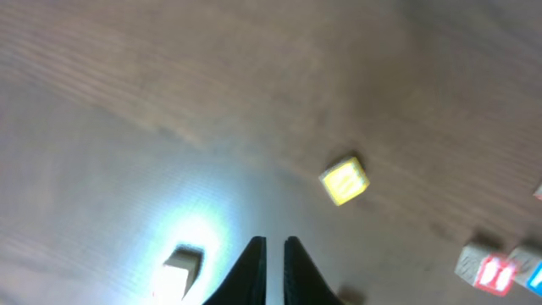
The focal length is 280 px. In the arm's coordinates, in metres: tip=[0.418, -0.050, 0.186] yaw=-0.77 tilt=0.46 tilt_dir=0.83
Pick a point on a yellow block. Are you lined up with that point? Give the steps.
Yellow block: pixel (345, 180)
Spot straight below the gripper: (274, 186)
Error right in the image ≈ 0.065 m
Error up in the image ≈ 0.009 m
Image right, in the arm's axes = (cos(yaw), sin(yaw)) = (cos(-0.77), sin(-0.77)) = (0.718, -0.696)
Image up, in the arm's axes = (-sin(yaw), cos(yaw)) = (0.696, 0.718)
Move = error right × image right + error up × image up = 0.065 × (0.718, -0.696) + 0.009 × (0.696, 0.718) = (0.053, -0.039) m
Goal = tip + move = (0.418, -0.050) + (0.053, -0.039) = (0.471, -0.089) m
Length of the move = √(0.053² + (-0.039)²) = 0.066 m
Lined up (within 0.02 m)? 0.066 ≥ 0.02, so no
